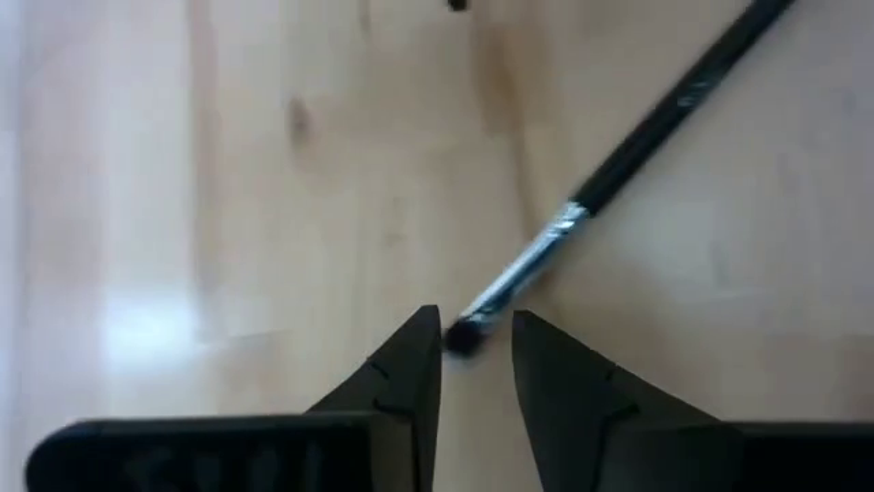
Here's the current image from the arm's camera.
- In the direction the gripper is pointing, how far off is the silver ferrule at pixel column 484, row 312?
- 0.01 m.
- Figure out the distance from the fingertips to the thin brush.
- 0.01 m.
